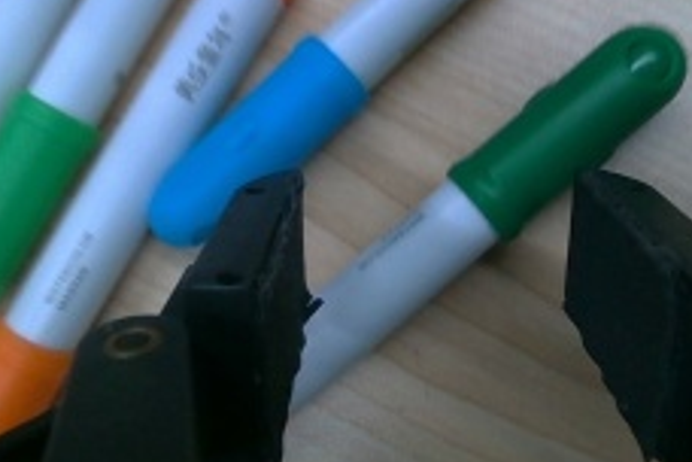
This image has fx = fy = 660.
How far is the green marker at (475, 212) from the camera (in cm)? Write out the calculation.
Real size ≈ 1.3 cm
Edges: (449, 179), (497, 238)
Size in the image = √((497 - 449)² + (238 - 179)²) = 76 px
Depth = focal length · real size / size in the image = 660 · 1.3 / 76 = 11.3 cm
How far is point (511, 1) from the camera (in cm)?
13.4
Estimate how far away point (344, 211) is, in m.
0.132
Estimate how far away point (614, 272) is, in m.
0.083
